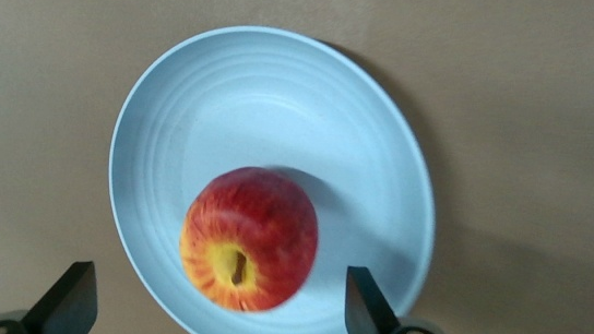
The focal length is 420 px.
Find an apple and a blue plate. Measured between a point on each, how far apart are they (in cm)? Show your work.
Apple: pixel (248, 237), depth: about 19.7 cm
Blue plate: pixel (224, 115), depth: about 26.1 cm
Difference in the image plane: about 6.1 cm
Depth difference = 26.1 - 19.7 = 6.4 cm
Total distance = sqrt(difference in the image plane^2 + depth difference^2) = sqrt(6.1^2 + 6.4^2) = 8.8 cm
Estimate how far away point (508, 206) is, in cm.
20.7
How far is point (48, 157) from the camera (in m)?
0.343
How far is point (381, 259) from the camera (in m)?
0.223
